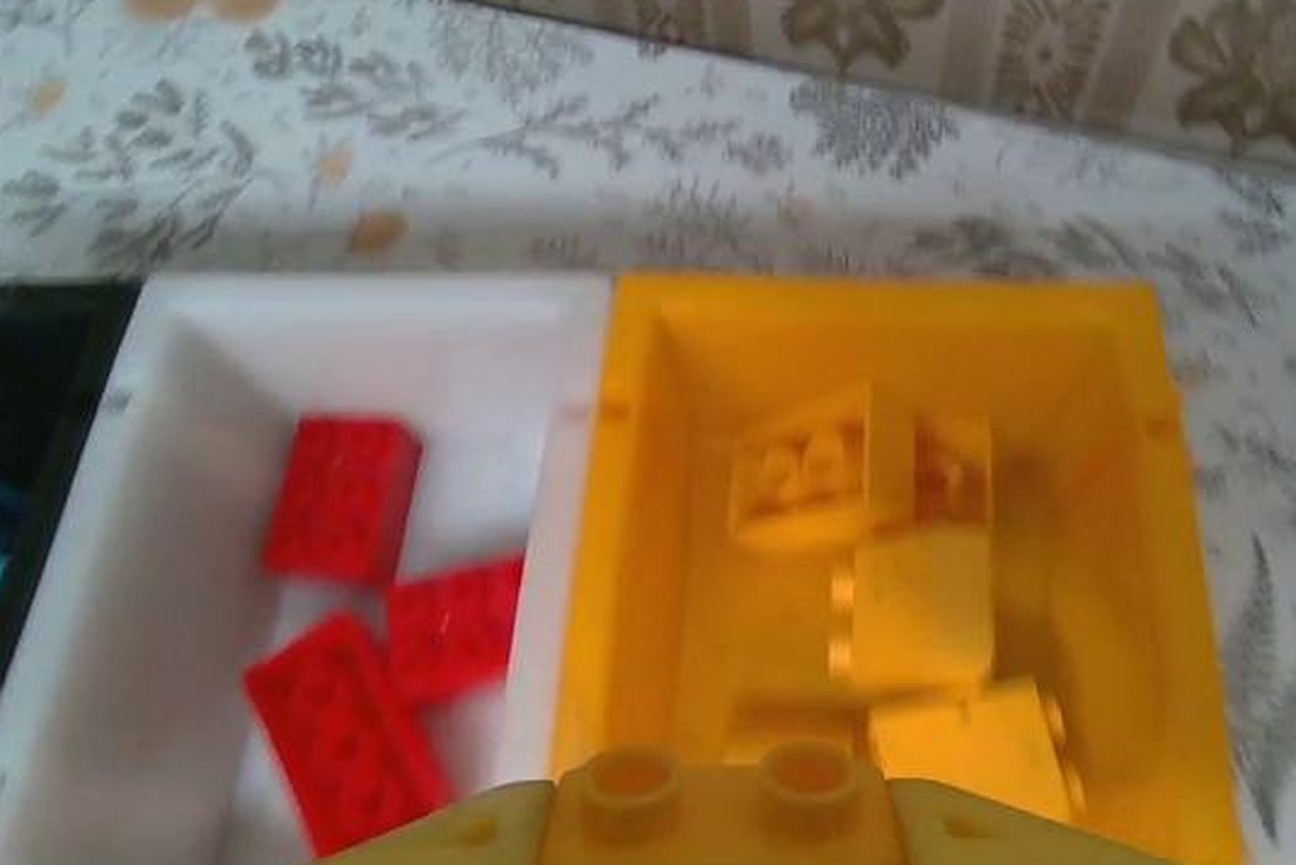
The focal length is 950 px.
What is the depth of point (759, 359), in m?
0.228
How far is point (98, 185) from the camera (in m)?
0.357
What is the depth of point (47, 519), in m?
0.214
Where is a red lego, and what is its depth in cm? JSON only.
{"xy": [364, 774], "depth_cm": 23.8}
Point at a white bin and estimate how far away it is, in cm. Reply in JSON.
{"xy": [127, 803], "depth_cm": 22.0}
